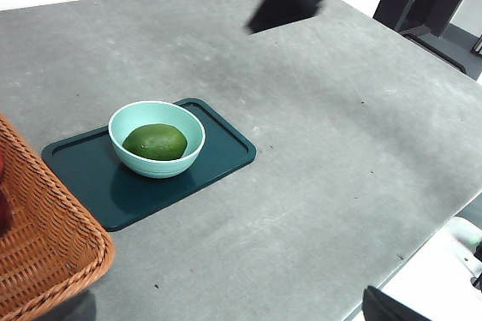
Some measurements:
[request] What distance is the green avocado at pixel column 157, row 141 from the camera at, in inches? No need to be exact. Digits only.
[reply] 20
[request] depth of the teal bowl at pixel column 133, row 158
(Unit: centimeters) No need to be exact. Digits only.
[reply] 47
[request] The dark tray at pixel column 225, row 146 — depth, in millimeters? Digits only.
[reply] 586
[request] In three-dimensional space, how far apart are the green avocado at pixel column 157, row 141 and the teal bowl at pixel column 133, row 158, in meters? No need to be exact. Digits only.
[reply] 0.04
